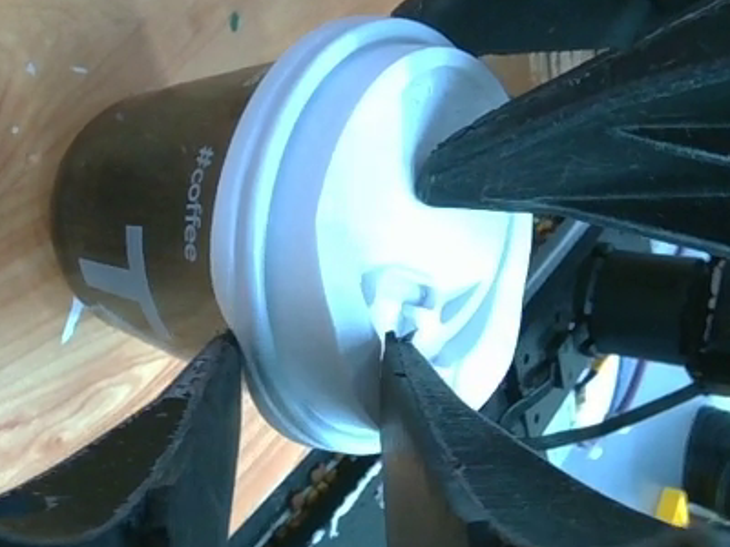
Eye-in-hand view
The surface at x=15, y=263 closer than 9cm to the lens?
no
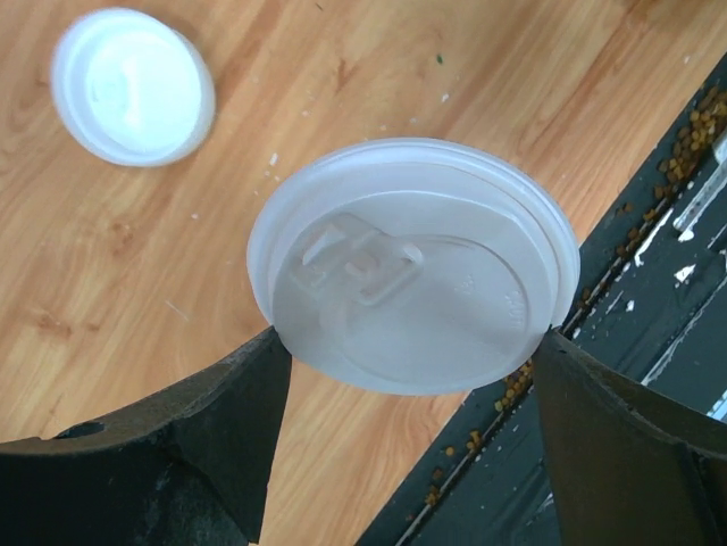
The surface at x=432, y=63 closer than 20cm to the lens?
no
